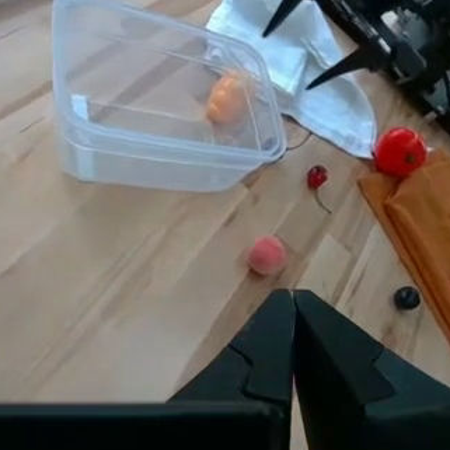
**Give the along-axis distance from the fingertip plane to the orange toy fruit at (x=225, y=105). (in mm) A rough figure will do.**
343 millimetres.

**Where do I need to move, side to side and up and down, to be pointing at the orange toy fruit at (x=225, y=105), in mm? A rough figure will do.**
Left 42 millimetres; up 23 millimetres.

